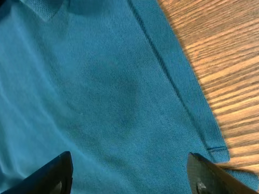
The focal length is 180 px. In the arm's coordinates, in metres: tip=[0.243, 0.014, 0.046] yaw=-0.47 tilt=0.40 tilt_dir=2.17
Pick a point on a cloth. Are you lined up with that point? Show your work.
Cloth: at (98, 91)
Spot straight below the gripper: (157, 122)
Error right in the picture: about -0.057 m
Error up in the picture: about 0.022 m
Picture right, in the arm's axes = (cos(yaw), sin(yaw)) = (cos(-0.47), sin(-0.47)) = (0.892, -0.453)
Picture up, in the arm's axes = (-sin(yaw), cos(yaw)) = (0.453, 0.892)
Move = error right * picture right + error up * picture up = -0.057 * (0.892, -0.453) + 0.022 * (0.453, 0.892) = (-0.041, 0.045) m
New position = tip + move = (0.243, 0.014) + (-0.041, 0.045) = (0.202, 0.059) m
Distance to move = sqrt((-0.041)^2 + 0.045^2) = 0.061 m
Lined up (within 0.02 m)? 0.061 >= 0.02, so no
